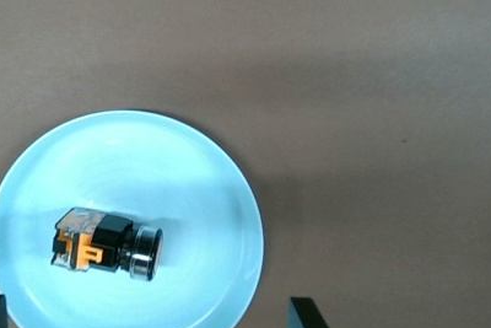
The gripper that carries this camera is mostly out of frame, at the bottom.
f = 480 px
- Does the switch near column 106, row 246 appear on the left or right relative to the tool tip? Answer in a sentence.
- The side of the gripper that the switch near column 106, row 246 is on is the left.
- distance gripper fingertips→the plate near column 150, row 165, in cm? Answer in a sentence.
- The gap from the gripper tips to the plate near column 150, row 165 is around 16.8 cm.
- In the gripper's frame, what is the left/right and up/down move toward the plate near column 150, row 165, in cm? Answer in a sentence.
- The sideways and vertical offset from the gripper's axis to the plate near column 150, row 165 is 0.8 cm to the left and 3.3 cm up.
